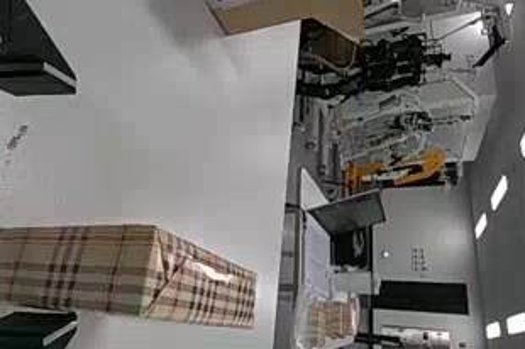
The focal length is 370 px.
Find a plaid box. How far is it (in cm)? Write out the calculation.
Position in the image: (65, 268)
Endpoints: (102, 311), (111, 225)
Apparent span = √((111 − 102)² + (311 − 225)²) = 86 px
Real span ≈ 3.1 cm
Distance from the camera = focal length × real span / apparent span = 370 × 3.1 / 86 = 13.3 cm
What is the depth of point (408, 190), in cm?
637.9
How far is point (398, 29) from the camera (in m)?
3.553
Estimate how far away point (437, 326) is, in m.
6.034
